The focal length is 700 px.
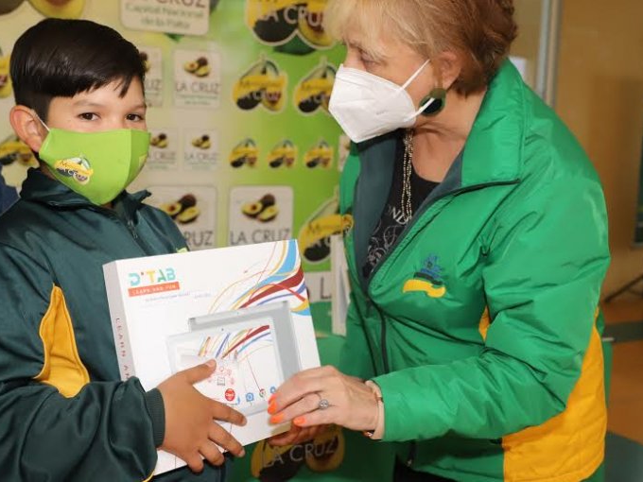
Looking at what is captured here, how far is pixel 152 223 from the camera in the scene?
145 centimetres

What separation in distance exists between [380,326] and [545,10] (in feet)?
11.1

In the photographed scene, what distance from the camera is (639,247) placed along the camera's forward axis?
747 centimetres

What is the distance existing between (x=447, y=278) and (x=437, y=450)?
432mm

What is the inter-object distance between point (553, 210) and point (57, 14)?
5.51ft

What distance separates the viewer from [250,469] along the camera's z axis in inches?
92.8

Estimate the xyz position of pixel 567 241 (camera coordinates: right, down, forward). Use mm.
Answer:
(452, 1, 1300)

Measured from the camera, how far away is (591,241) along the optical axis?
4.35 ft

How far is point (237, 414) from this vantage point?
122 centimetres

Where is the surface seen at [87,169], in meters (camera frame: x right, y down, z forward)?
(-0.41, -0.13, 1.22)

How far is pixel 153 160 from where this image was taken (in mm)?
2387

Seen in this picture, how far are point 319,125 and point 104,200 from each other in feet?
4.95

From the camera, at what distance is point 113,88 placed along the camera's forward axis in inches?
48.6

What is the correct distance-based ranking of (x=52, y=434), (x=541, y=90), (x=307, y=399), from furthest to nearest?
(x=541, y=90)
(x=307, y=399)
(x=52, y=434)

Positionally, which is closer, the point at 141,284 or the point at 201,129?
the point at 141,284

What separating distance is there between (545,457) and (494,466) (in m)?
0.11

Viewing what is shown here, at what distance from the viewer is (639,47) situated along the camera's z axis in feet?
23.6

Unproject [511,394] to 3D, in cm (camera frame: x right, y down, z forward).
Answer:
(35, 28, 130)

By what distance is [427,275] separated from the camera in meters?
1.43

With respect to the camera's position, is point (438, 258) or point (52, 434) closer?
point (52, 434)

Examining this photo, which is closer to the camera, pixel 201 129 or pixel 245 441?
pixel 245 441

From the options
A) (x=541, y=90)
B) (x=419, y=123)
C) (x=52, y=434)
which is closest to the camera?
(x=52, y=434)

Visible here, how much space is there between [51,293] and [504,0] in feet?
3.47
